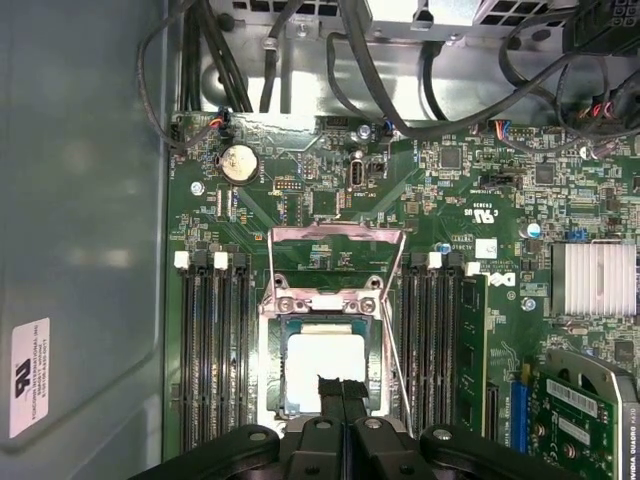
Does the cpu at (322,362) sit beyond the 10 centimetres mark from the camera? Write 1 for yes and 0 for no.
1
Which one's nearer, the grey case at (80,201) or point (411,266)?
Pretty sure it's the grey case at (80,201).
